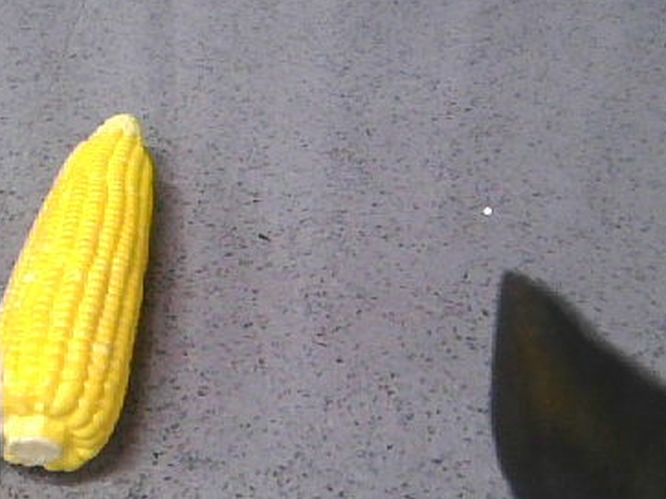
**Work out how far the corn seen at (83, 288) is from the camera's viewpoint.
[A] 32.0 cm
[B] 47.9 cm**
[A]

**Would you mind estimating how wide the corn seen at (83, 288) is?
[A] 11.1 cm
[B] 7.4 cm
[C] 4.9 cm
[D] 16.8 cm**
[C]

